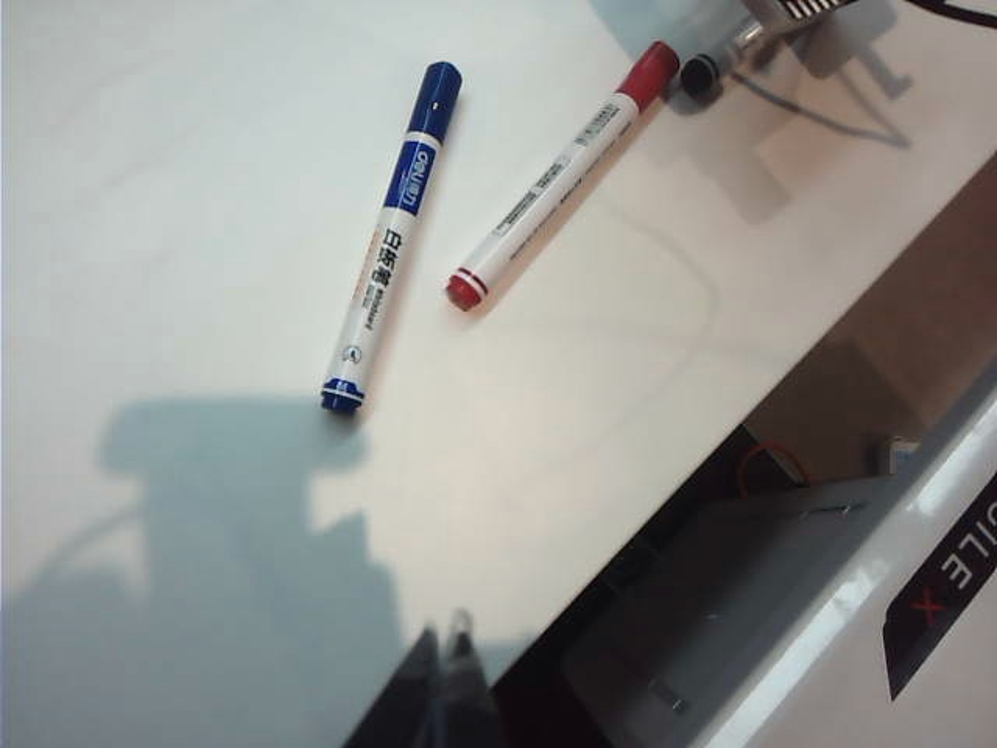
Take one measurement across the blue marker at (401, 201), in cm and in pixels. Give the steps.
Real size ≈ 14.3 cm
Edges: (338, 410), (444, 63)
Size in pixels = √((444 - 338)² + (410 - 63)²) = 363 px
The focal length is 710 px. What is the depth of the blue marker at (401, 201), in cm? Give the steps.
Distance from the camera = focal length × real size / size in pixels = 710 × 14.3 / 363 = 28.0 cm
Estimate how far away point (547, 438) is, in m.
0.28
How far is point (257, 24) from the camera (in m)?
0.28
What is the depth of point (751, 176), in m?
0.32
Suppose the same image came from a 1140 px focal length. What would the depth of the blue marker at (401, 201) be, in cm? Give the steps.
Distance from the camera = focal length × real size / size in pixels = 1140 × 14.3 / 363 = 44.9 cm
